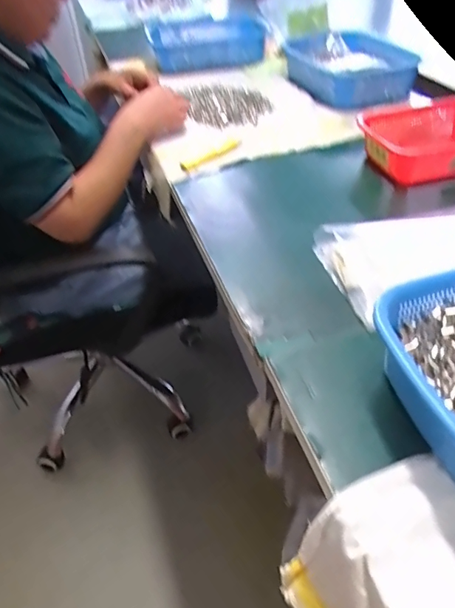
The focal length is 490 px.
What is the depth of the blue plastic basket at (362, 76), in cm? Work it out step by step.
Edge pixels: (288, 76), (420, 61)
True span ≈ 27.0 cm
Span in pixels = sqrt((420 - 288)^2 + (76 - 61)^2) = 133 px
Distance from the camera = focal length * true span / span in pixels = 490 * 27.0 / 133 = 99.5 cm
